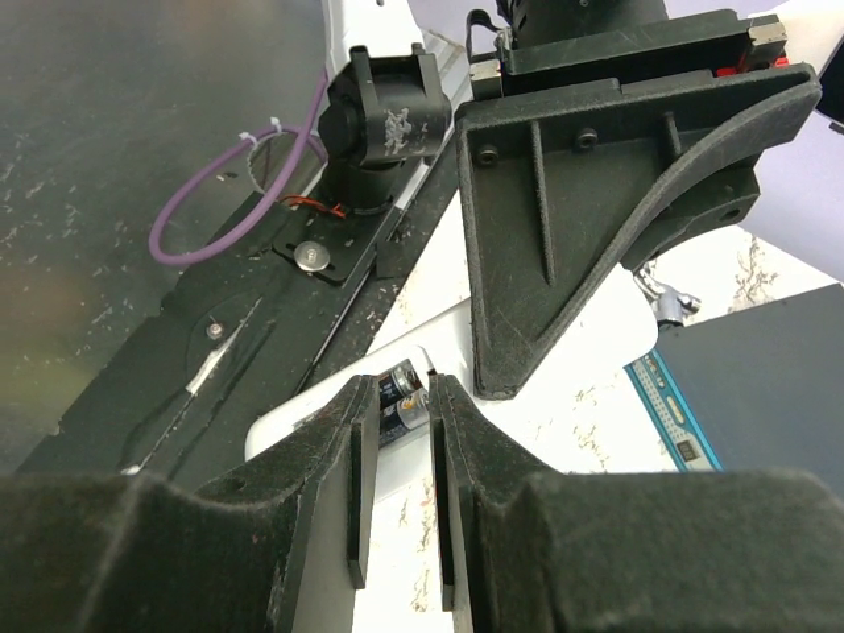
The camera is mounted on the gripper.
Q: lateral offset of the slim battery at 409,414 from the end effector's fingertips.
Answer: 0.1 centimeters to the right
